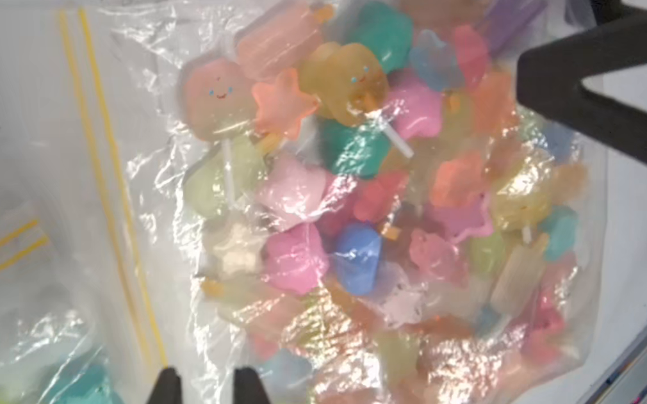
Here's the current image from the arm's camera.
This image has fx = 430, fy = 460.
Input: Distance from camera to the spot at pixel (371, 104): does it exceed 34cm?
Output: Nope
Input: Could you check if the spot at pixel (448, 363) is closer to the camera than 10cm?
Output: Nope
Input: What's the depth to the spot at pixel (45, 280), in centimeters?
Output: 11
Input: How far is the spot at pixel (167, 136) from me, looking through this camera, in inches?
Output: 5
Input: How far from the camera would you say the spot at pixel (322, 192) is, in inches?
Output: 6
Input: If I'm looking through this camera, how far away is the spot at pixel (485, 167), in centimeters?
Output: 18
